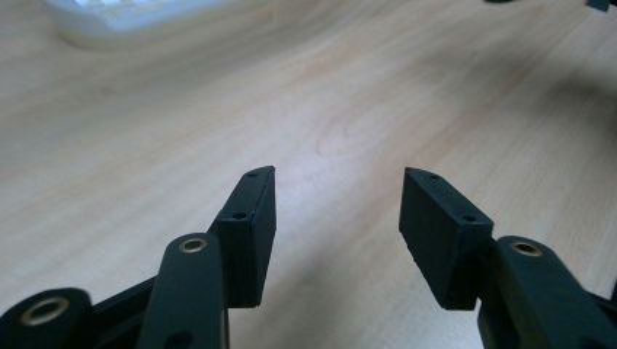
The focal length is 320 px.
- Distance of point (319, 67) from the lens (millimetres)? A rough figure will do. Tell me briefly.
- Maybe 213 mm.
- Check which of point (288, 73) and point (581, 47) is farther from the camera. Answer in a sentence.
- Point (581, 47) is farther.
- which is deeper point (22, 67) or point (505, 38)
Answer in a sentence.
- Point (505, 38) is further.
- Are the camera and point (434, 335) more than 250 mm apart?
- no
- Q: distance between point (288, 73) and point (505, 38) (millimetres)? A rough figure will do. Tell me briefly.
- ~203 mm
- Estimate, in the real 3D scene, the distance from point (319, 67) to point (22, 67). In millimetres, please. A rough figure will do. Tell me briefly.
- ~174 mm
